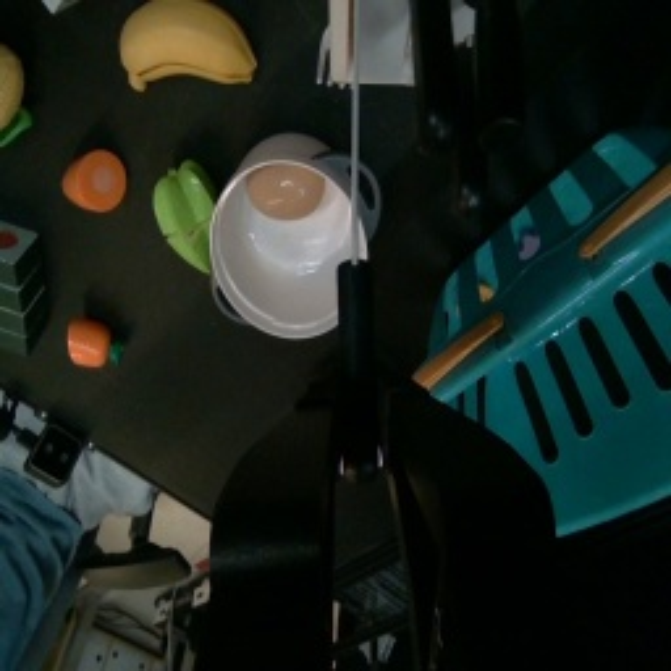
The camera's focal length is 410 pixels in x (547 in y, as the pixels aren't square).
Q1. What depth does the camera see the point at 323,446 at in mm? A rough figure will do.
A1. about 93 millimetres

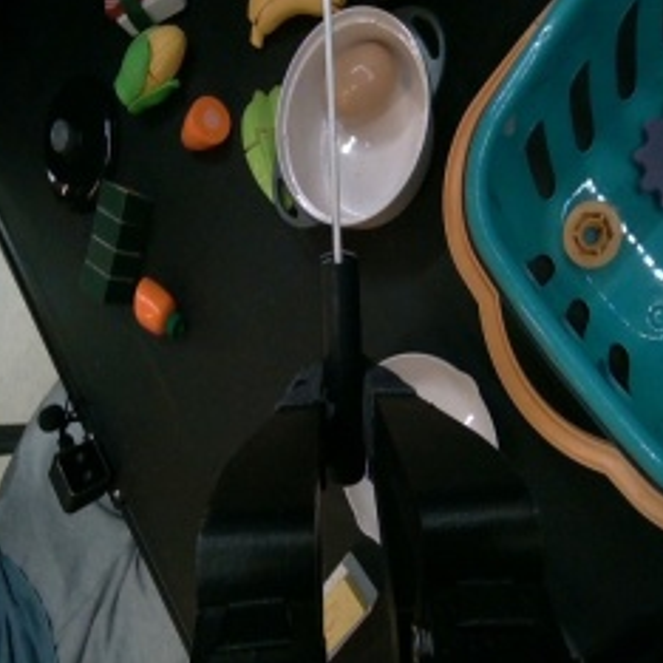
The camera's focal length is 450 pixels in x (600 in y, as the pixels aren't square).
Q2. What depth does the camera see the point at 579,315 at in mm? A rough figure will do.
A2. about 286 millimetres

